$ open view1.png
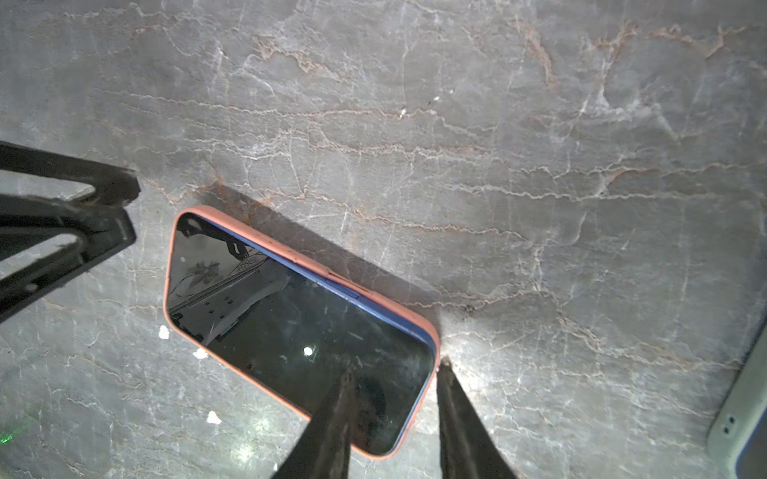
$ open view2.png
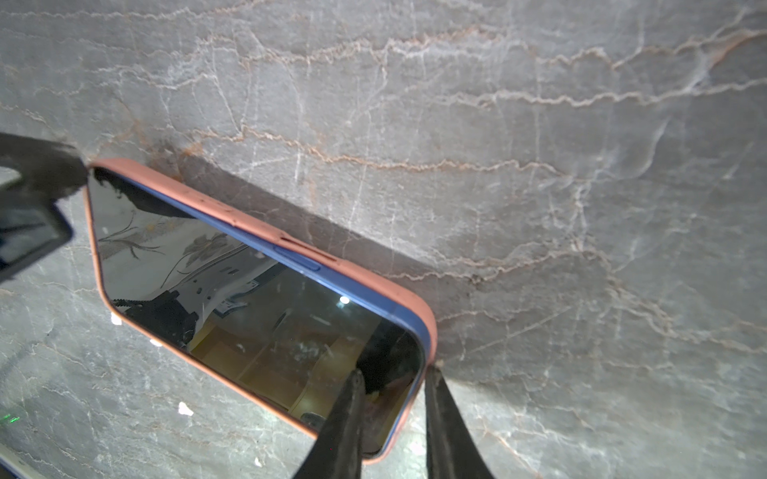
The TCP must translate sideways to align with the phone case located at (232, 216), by 56 millimetres left.
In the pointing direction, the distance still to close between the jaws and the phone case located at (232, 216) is 27 millimetres.
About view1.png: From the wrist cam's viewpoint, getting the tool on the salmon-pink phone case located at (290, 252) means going up.
